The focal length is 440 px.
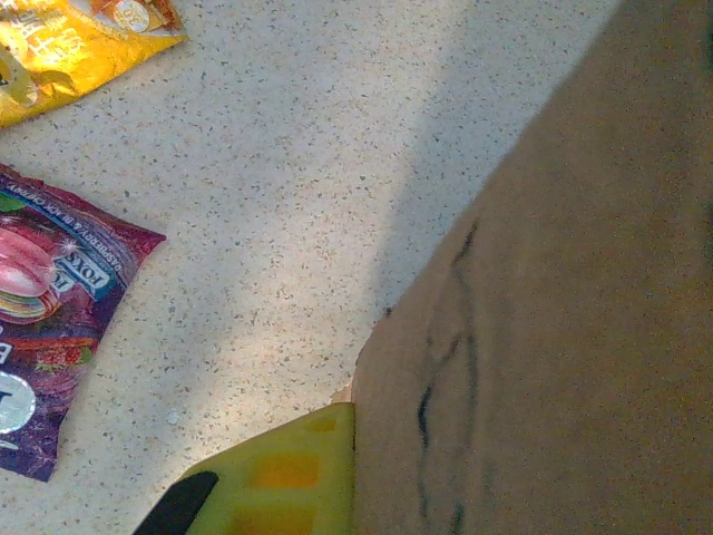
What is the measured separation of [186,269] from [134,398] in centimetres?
9.0

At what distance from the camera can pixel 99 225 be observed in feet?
0.858

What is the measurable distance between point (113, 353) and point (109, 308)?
0.035m

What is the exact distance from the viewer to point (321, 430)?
0.251ft

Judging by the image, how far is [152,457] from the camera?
279 millimetres

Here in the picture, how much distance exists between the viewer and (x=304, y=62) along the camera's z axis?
34.1 centimetres

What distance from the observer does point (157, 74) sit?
0.306 meters

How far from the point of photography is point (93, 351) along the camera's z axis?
262 millimetres

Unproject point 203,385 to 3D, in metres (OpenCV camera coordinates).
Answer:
(-0.104, 0.080, 0.293)

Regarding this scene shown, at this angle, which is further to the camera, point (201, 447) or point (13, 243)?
point (201, 447)

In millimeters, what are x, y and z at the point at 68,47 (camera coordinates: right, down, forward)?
(-184, -140, 273)

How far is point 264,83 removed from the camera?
1.079ft

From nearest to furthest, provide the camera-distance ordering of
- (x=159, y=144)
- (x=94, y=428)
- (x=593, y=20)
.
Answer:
1. (x=94, y=428)
2. (x=159, y=144)
3. (x=593, y=20)

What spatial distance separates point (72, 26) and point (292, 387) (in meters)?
0.275

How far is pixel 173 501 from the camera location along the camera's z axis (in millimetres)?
57

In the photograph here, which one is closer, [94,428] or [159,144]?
[94,428]

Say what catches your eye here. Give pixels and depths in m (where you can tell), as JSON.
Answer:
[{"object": "yellow packet", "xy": [56, 56], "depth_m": 0.274}, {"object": "cardboard", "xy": [579, 334]}]

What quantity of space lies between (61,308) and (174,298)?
0.065 m
